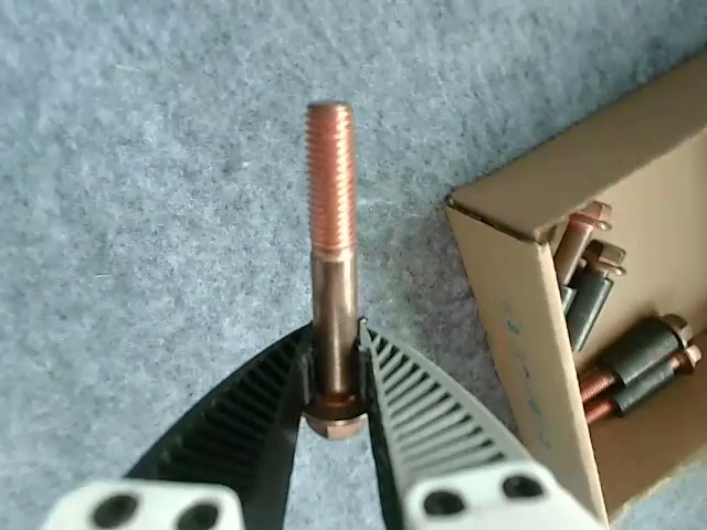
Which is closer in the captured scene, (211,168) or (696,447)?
(211,168)

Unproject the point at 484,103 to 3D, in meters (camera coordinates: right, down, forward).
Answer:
(0.048, -0.059, 0.182)

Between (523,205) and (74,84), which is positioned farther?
(523,205)

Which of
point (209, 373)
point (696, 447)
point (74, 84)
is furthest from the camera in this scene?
point (696, 447)

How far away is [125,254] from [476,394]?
0.160 m

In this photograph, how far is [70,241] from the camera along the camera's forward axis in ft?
0.486

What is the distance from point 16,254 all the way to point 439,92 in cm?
14.3

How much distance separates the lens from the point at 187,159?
0.152 meters

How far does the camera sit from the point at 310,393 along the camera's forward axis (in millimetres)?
121

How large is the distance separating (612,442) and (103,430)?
22.6 cm

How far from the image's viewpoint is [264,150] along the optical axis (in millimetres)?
160

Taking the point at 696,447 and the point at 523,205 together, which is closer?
the point at 523,205

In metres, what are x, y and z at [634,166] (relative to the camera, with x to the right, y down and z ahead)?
(0.086, -0.030, 0.154)

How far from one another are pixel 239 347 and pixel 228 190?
0.057 metres

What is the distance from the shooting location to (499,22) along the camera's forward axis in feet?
0.572

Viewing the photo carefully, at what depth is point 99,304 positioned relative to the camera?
0.515ft

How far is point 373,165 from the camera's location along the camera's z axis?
0.175 m

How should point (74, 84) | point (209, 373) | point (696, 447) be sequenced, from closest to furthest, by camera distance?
point (74, 84), point (209, 373), point (696, 447)

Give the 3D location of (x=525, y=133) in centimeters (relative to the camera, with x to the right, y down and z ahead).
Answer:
(6.6, -5.1, 19.3)

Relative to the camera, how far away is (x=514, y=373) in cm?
21.1

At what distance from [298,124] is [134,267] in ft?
0.227

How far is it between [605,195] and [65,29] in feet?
0.671

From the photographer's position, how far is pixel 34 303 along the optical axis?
0.150 m
